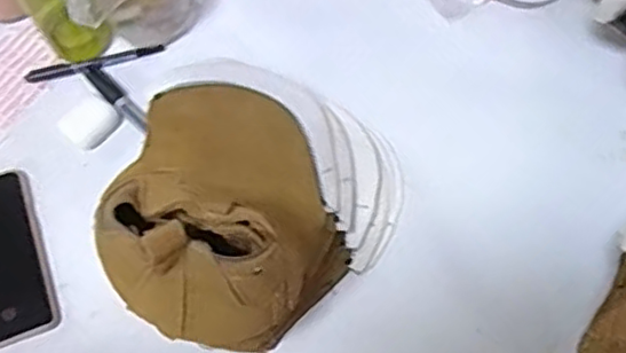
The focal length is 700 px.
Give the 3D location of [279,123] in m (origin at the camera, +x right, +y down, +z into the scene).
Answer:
(-0.028, -0.046, 0.606)

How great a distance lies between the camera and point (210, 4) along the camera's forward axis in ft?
2.612

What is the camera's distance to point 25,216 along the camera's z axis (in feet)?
2.265

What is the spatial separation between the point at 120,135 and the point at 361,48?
0.270m

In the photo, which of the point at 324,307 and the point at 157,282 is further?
the point at 324,307

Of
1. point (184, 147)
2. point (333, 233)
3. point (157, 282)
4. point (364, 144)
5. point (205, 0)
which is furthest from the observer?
point (205, 0)

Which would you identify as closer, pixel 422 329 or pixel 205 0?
pixel 422 329

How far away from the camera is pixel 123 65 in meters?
0.767

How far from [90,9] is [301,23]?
0.768 ft

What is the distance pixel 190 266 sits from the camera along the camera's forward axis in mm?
448

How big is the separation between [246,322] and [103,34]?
404 mm

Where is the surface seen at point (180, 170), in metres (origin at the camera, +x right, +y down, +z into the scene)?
(-0.099, -0.005, 0.534)

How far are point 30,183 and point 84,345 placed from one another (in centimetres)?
17.6

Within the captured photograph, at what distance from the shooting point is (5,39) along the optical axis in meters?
0.790

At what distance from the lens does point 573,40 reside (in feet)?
2.537

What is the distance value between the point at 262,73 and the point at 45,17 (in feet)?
0.919

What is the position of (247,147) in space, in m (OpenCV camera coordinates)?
(-0.052, -0.023, 0.565)

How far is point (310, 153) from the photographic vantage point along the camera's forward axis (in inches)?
24.27

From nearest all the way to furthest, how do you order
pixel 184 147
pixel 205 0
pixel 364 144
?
pixel 184 147
pixel 364 144
pixel 205 0

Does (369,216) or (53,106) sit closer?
(369,216)

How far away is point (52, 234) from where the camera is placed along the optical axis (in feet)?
2.317

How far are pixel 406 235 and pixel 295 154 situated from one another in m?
0.158

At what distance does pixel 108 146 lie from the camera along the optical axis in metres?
0.733
